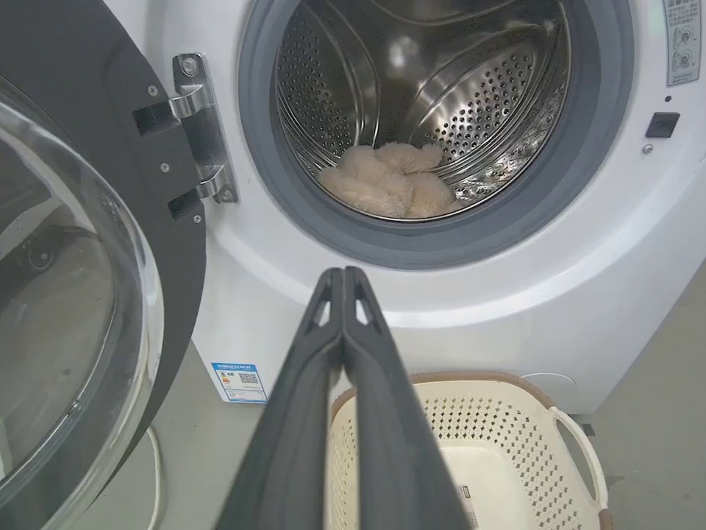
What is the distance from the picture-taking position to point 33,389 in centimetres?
26.4

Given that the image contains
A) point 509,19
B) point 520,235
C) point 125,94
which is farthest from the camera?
point 509,19

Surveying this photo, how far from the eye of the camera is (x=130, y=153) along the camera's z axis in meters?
0.257

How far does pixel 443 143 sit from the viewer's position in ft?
2.321

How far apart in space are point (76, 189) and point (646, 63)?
0.411 m

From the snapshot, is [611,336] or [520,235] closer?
[520,235]

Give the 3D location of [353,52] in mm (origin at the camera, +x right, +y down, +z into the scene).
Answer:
(-2, -370, 609)

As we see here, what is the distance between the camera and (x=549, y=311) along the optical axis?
42.4 cm

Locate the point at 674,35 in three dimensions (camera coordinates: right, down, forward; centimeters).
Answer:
(25.0, -17.8, 26.0)

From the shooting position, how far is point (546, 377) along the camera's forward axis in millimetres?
506

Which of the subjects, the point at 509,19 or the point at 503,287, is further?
the point at 509,19

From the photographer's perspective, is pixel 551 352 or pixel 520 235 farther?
pixel 551 352

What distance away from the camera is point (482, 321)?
1.448ft

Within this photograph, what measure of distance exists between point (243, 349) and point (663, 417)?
69.2cm

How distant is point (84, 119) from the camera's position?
224mm

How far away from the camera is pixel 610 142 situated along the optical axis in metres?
0.314

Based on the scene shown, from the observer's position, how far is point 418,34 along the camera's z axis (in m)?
0.601

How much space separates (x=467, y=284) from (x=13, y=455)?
442 millimetres

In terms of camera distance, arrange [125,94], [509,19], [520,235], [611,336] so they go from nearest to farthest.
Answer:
[125,94], [520,235], [611,336], [509,19]

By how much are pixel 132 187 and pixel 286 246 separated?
180 millimetres

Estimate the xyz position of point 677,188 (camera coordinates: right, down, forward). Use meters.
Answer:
(0.302, -0.071, 0.322)

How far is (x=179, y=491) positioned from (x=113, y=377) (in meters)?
0.382

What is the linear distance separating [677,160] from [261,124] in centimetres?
38.7
